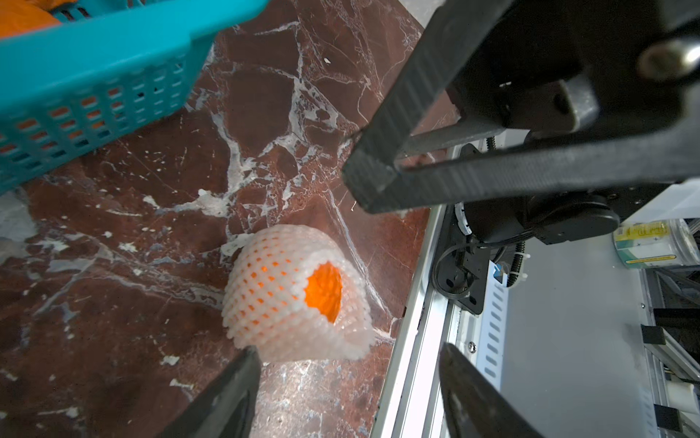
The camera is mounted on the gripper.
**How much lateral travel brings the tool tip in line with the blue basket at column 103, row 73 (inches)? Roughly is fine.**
left by 3

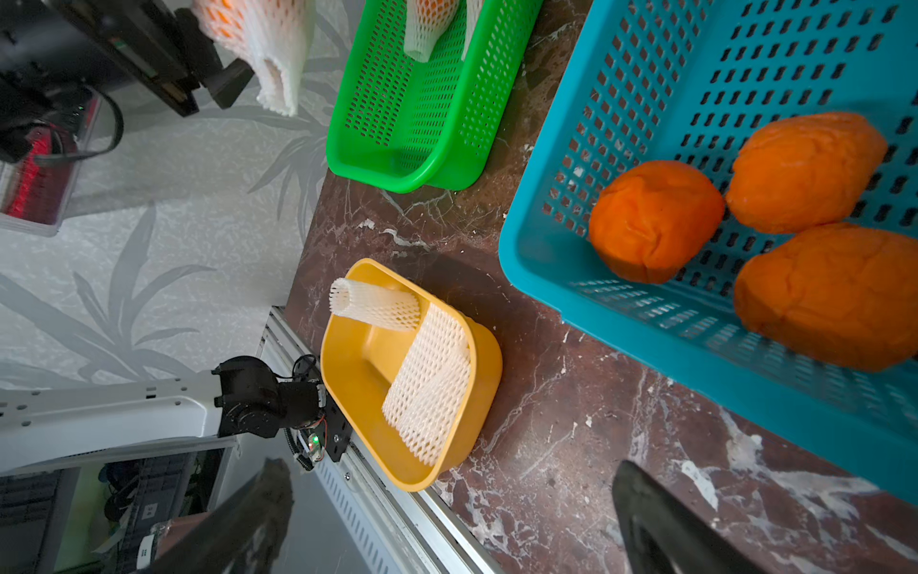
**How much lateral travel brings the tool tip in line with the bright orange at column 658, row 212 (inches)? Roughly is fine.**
right by 5

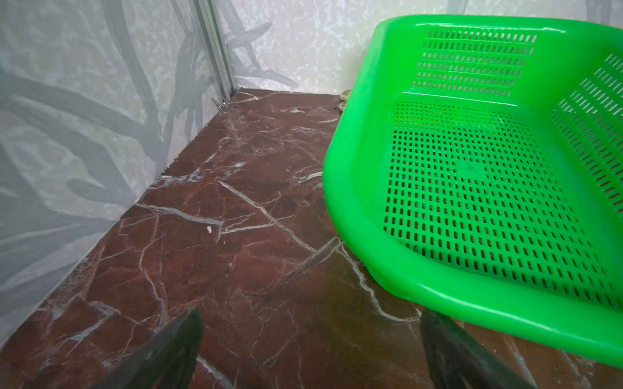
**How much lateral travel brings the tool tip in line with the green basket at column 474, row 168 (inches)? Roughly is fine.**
right by 7

